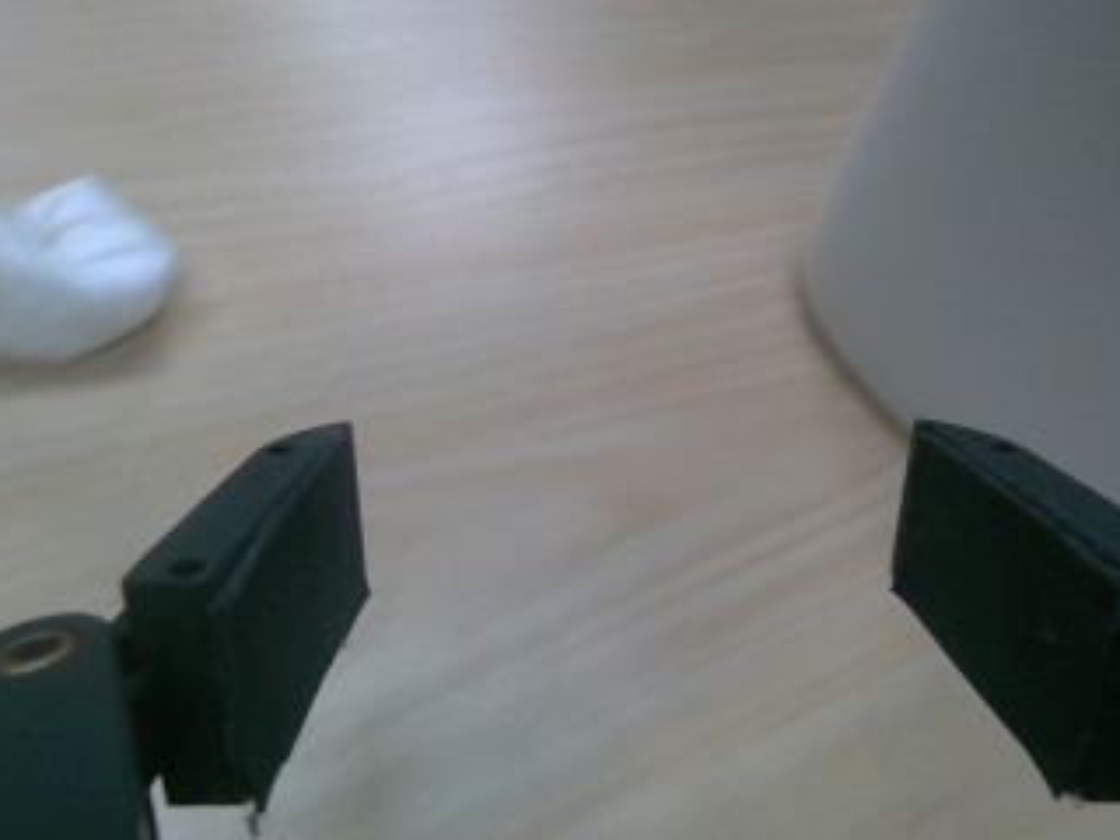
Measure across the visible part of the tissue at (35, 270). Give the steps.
Real span ≈ 3.7 cm
Endpoints: (26, 201), (48, 364)
Span in pixels = sqrt((48 - 26)^2 + (364 - 201)^2) = 164 px
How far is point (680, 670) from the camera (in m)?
0.154
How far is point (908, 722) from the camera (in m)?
0.156
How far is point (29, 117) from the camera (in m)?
0.213
